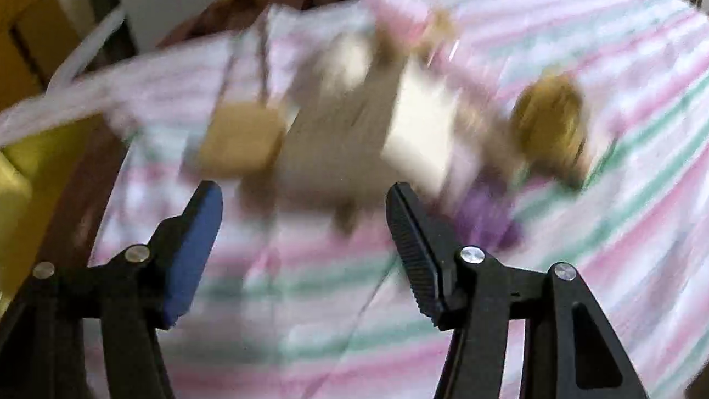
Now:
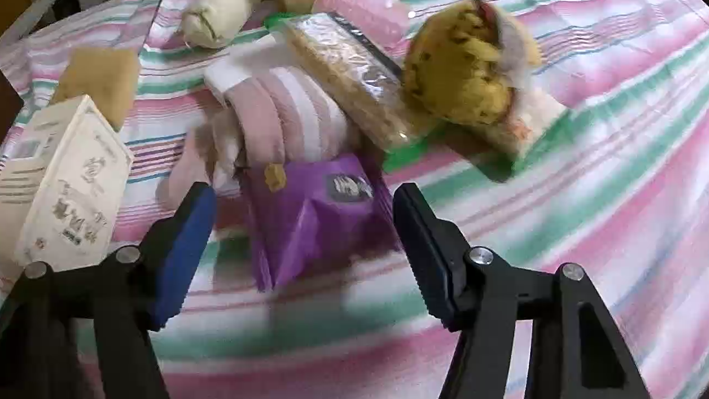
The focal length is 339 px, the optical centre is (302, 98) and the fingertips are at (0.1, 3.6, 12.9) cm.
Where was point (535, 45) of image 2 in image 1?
[590, 92]
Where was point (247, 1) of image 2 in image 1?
[364, 62]
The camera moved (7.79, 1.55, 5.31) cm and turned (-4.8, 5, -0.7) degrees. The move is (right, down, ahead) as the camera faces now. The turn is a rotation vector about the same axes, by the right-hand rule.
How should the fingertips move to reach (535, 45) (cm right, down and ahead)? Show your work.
Same point in image 1: (590, 92)
Lens distortion: too large to triangulate
Estimated depth ~ 13.7 cm
Right of the camera ~ 11.5 cm
Down from the camera ~ -2.6 cm
Offset = (right, down, depth) - fingertips = (11.5, -2.6, 13.7) - (0.1, 3.6, 12.9) = (11.4, -6.2, 0.8) cm
If I closed now, would that point be between the fingertips? no
